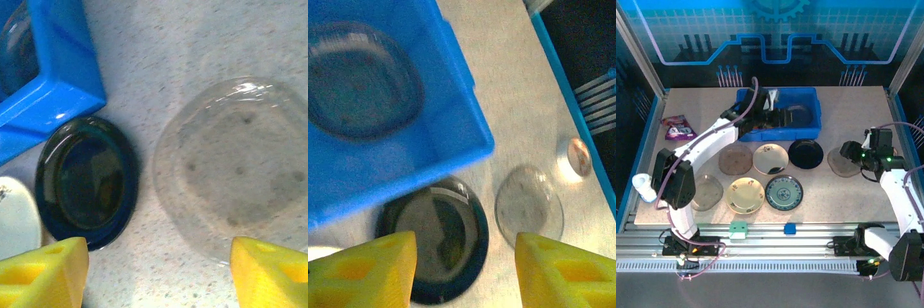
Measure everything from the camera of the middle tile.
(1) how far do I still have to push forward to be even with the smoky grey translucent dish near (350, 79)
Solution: About 226 millimetres along the axis.
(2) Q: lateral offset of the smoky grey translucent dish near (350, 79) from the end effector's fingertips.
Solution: 136 millimetres to the left to line up with the smoky grey translucent dish near (350, 79).
